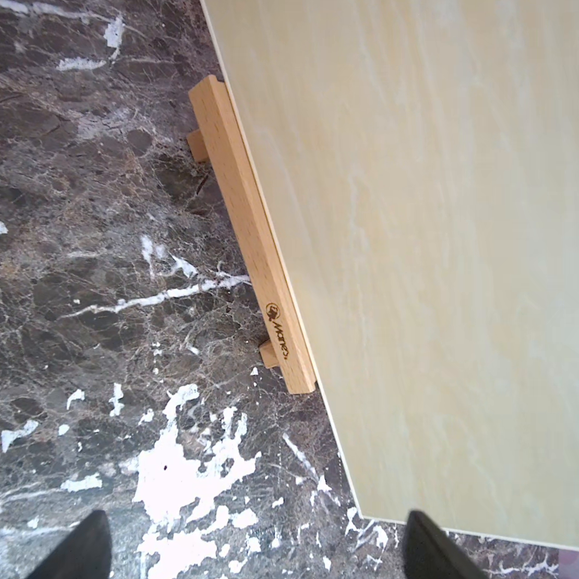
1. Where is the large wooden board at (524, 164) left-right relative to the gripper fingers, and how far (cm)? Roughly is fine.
right 11 cm
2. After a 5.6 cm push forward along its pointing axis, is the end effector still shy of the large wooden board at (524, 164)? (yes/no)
yes
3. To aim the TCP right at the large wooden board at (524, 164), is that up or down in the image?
up
